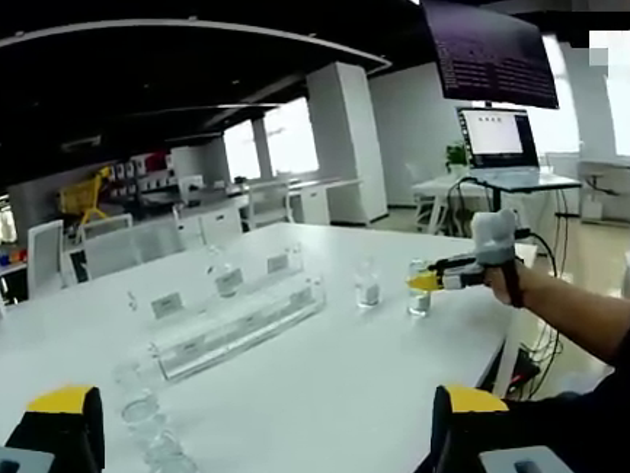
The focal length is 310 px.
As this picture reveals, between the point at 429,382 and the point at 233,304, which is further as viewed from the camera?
the point at 233,304

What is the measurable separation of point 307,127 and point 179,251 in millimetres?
4483

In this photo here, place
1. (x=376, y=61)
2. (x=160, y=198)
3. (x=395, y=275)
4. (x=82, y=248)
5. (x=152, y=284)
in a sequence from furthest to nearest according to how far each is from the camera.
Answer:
1. (x=160, y=198)
2. (x=376, y=61)
3. (x=82, y=248)
4. (x=152, y=284)
5. (x=395, y=275)

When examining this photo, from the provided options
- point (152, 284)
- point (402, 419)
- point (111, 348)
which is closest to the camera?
point (402, 419)

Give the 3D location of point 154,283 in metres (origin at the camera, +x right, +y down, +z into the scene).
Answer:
(-0.499, 0.147, 0.870)

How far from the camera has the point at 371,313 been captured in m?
0.547

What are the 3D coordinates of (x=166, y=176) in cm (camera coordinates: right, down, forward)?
(-269.7, -112.2, 514.0)

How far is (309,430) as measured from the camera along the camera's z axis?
29.3cm

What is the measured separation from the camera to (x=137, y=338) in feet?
1.712

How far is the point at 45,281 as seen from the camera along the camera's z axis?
114.5cm

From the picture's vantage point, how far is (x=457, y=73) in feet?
2.609

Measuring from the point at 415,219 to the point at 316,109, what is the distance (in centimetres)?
231.2

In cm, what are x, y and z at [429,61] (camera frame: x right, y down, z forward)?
(208.0, -294.3, 443.5)

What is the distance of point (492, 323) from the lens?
43.7 cm

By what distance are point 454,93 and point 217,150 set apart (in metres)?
5.434

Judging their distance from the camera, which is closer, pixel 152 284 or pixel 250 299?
pixel 250 299

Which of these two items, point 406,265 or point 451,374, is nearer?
point 451,374

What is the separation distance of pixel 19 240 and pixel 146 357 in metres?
5.503

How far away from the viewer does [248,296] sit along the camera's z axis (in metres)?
0.528

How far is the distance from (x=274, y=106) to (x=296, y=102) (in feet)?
1.422

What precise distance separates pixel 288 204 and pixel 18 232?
468.9 centimetres

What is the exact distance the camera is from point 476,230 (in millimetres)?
408

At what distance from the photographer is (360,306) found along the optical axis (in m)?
0.578
